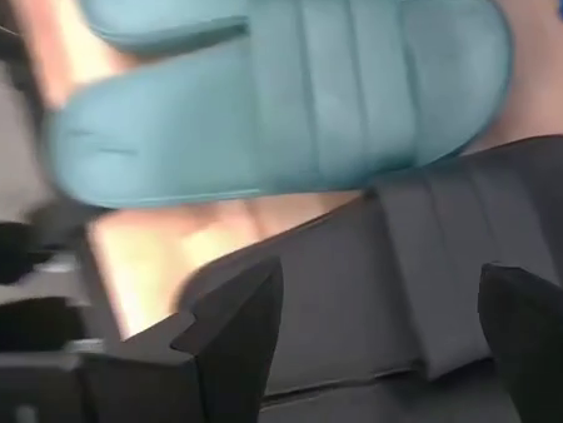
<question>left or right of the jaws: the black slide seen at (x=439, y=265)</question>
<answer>right</answer>
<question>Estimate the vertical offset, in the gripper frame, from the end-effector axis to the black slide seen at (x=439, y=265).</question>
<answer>down 3.3 cm</answer>
